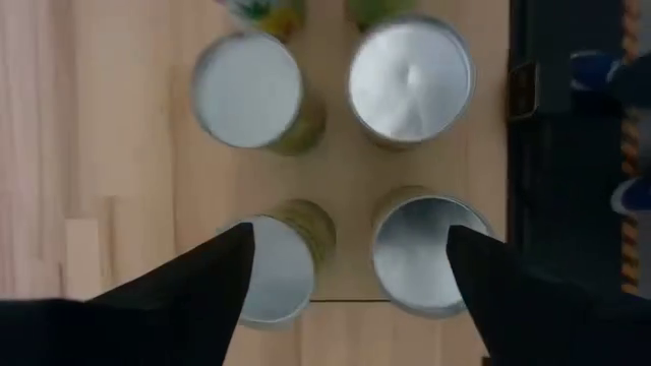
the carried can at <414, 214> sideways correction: Right: 3.6 cm
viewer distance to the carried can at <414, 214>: 17.5 cm
